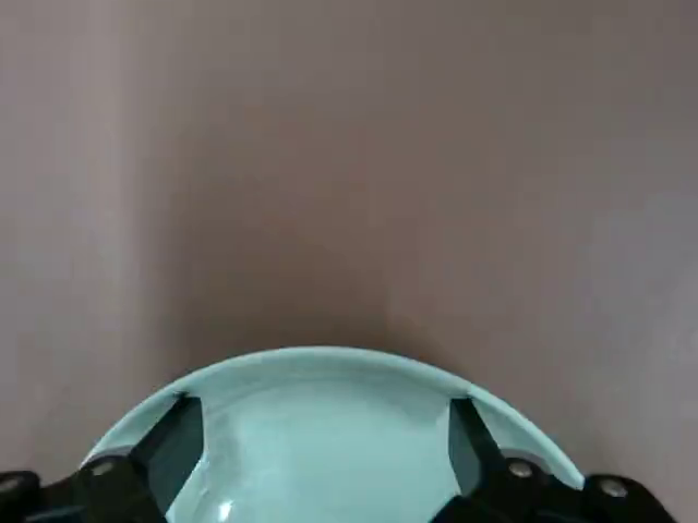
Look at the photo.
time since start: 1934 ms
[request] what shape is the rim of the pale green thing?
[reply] its rim is smoothly curved, like part of a circle or oval.
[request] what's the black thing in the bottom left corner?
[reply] a gripper finger
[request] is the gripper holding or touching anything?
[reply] it looks to be at a pale green dish, but it's hard to tell if it's gripping it
[request] Estimate the distance that separates point (374, 174) and the green plate at pixel (326, 457).
[reply] The straight-line distance between point (374, 174) and the green plate at pixel (326, 457) is 10.5 centimeters.
[request] Guess how far point (374, 174) is from the lens.
[reply] Along the camera's viewing axis, point (374, 174) is 13.7 centimeters out.
[request] I need to know which is nearer the camera, the green plate at pixel (326, 457) or point (220, 110).
[reply] Of the green plate at pixel (326, 457) and point (220, 110), the lower depth value goes to point (220, 110).
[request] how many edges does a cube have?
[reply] a cube has twelve edges.
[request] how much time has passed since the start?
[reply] 1934 ms
[request] From this vantage point, how far off is point (629, 196)?
[reply] The distance between the lens and point (629, 196) is 13.6 centimeters.
